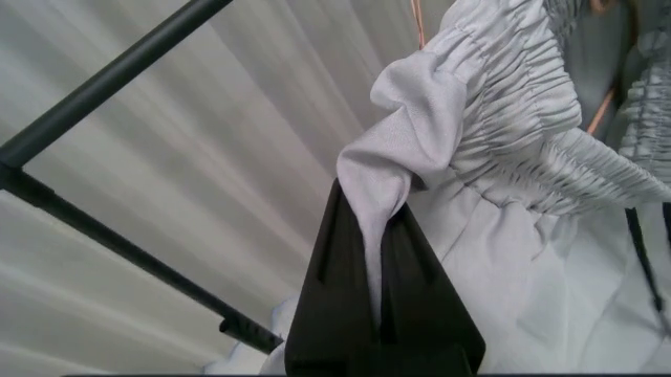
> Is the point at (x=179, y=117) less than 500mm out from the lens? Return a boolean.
false
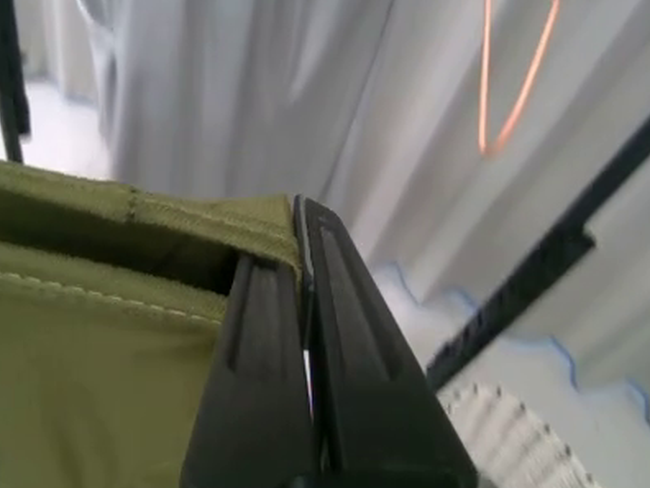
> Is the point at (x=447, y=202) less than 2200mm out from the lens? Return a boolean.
true
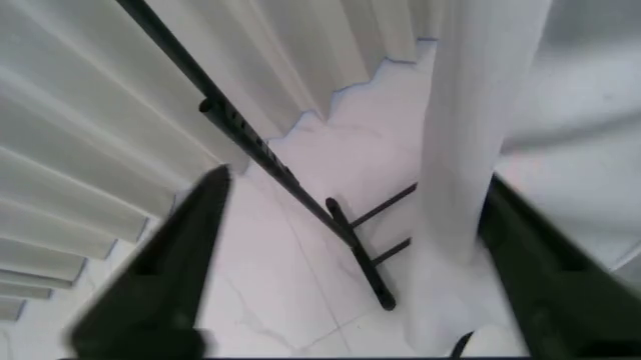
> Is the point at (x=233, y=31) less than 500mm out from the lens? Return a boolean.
false
